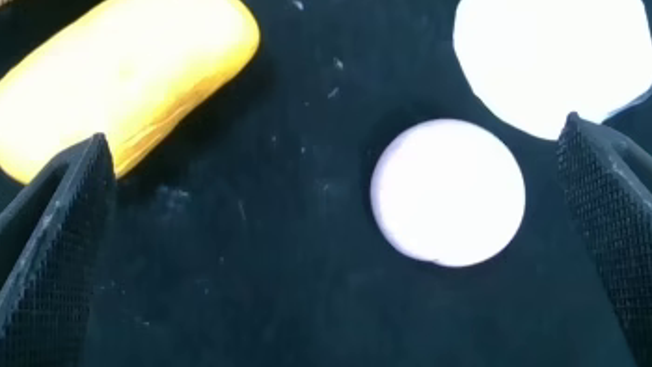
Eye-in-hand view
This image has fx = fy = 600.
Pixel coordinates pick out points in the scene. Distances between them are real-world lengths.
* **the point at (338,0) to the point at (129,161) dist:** 0.14 metres.
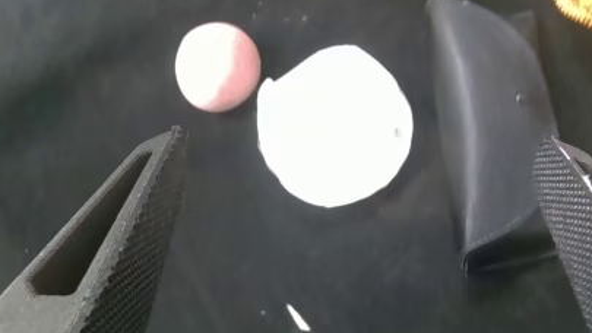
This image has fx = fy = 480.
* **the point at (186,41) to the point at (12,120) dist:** 0.25 metres.
